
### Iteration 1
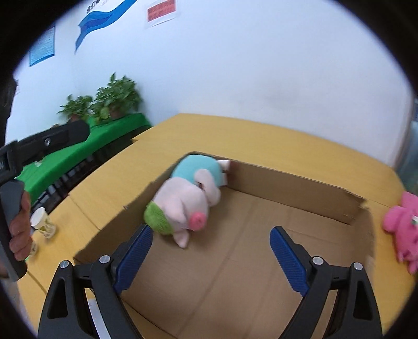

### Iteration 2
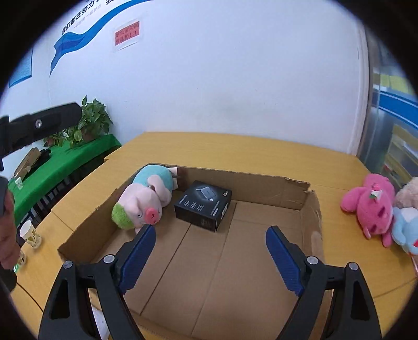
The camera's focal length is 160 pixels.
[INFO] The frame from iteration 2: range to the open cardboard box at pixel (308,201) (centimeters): 32.9
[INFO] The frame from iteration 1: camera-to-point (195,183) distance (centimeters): 27.8
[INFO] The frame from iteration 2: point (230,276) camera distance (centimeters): 24.9
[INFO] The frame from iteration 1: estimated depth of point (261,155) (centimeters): 51.4
